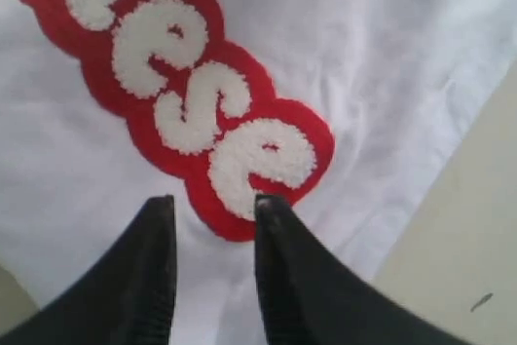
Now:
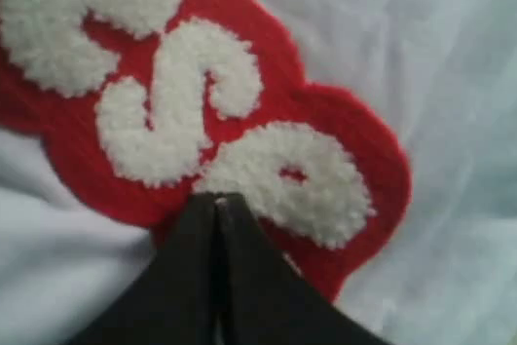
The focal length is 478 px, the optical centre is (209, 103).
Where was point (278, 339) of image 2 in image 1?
on the gripper
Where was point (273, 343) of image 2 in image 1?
on the gripper
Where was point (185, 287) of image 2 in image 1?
on the gripper
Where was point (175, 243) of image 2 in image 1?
on the gripper
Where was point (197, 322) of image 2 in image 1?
on the gripper
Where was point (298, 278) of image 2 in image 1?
on the gripper
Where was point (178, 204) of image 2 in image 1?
moved
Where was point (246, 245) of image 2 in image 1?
on the gripper
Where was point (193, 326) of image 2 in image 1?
on the gripper
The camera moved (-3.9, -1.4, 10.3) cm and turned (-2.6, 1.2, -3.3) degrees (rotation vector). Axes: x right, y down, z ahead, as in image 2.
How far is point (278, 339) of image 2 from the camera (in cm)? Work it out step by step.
Same point in image 1: it moves with the camera, so can't triangulate
Depth ≈ 6.2 cm
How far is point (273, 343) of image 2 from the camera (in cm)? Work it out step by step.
Same point in image 1: it moves with the camera, so can't triangulate
Depth ≈ 6.0 cm
